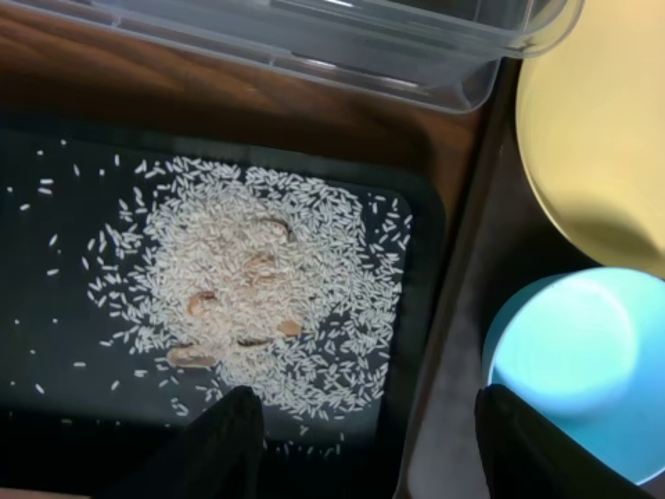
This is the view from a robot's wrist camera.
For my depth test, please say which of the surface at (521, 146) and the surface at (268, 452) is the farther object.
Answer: the surface at (268, 452)
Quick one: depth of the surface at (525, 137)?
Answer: 23.8 centimetres
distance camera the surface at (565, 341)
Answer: 25.9 centimetres
